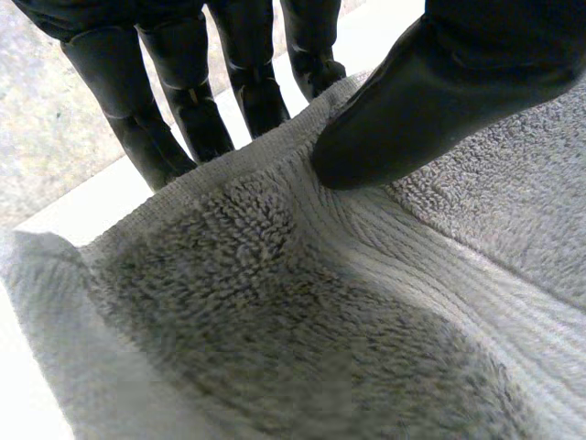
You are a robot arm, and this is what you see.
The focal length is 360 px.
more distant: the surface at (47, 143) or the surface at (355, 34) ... the surface at (355, 34)
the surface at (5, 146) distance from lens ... 50.1 centimeters
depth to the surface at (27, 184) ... 52.7 centimeters
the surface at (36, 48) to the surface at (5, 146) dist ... 14.2 centimeters
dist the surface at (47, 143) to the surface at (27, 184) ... 6.7 centimeters
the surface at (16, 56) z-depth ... 48.3 centimeters
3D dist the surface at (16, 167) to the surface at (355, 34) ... 57.4 centimeters
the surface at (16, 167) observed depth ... 51.4 centimeters
